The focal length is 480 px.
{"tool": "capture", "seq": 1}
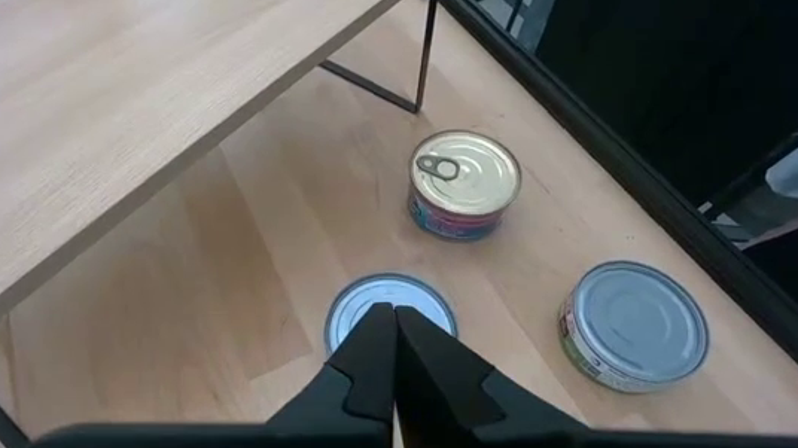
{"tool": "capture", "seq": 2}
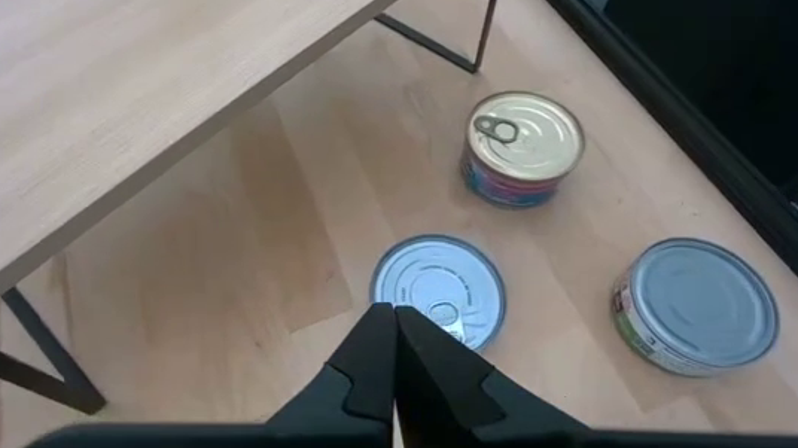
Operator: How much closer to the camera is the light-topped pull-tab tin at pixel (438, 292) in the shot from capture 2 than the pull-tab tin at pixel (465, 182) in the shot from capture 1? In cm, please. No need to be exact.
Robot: 6 centimeters.
